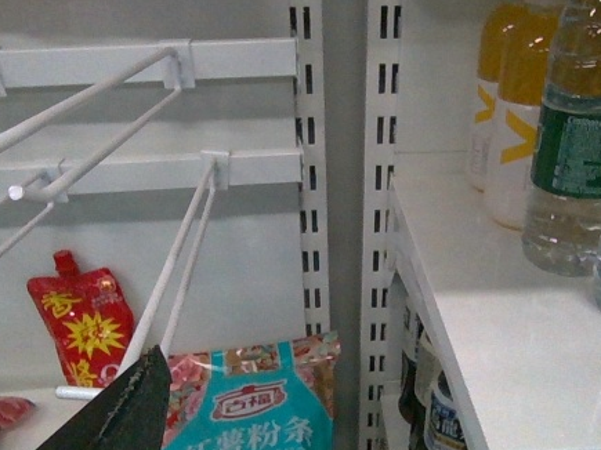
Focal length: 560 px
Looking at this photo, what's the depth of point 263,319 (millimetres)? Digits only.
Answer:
631
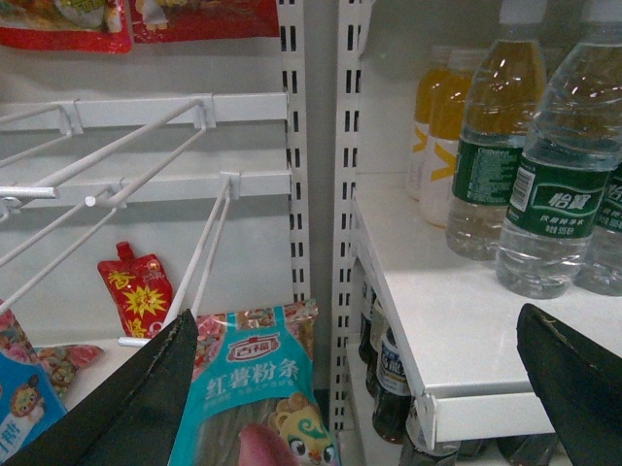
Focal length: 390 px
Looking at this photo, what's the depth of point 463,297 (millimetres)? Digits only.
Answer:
338
